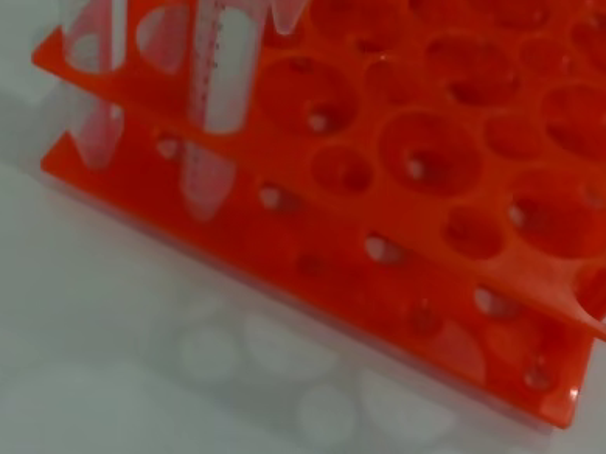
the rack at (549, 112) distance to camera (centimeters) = 27.2
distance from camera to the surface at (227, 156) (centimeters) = 23.4
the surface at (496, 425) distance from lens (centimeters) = 26.6
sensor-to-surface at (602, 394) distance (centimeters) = 27.9
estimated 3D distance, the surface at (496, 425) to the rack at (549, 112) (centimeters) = 9.0
